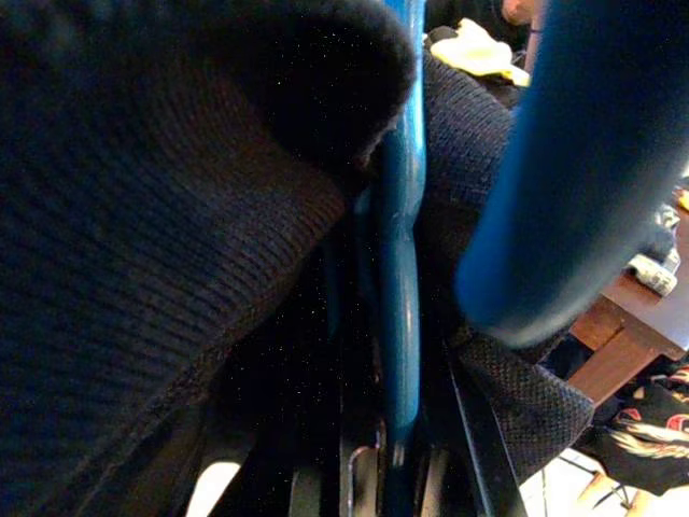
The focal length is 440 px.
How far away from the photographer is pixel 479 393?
7.4 cm

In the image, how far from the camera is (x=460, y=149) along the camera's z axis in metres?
0.070

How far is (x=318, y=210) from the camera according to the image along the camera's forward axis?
0.064m

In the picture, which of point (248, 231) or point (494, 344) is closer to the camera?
point (248, 231)

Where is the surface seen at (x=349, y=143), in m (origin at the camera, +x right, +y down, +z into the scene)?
(0.001, -0.016, 0.061)

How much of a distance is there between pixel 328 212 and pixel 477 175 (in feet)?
0.081

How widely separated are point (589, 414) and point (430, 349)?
42 mm

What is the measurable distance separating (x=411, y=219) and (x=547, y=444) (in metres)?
0.061

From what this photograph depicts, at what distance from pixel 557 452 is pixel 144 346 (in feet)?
0.280

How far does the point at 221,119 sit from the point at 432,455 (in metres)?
0.054

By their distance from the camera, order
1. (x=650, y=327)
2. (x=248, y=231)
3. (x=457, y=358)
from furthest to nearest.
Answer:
1. (x=650, y=327)
2. (x=457, y=358)
3. (x=248, y=231)

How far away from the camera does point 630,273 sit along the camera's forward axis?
1.761 ft

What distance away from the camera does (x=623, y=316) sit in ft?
1.589

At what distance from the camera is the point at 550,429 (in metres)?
0.089

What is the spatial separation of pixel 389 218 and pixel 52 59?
0.144 ft

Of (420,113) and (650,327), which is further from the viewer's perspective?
(650,327)

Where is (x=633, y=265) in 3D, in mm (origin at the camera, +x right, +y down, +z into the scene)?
(351, 13, 527)

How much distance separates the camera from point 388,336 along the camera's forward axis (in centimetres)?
6.7

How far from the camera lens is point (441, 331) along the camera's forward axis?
0.081 m

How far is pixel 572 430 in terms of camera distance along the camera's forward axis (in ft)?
0.292

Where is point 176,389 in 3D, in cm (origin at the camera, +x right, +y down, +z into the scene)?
(-2.4, 1.9, 6.2)

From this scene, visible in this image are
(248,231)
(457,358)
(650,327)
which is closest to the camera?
(248,231)

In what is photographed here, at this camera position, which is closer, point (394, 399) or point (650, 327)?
point (394, 399)
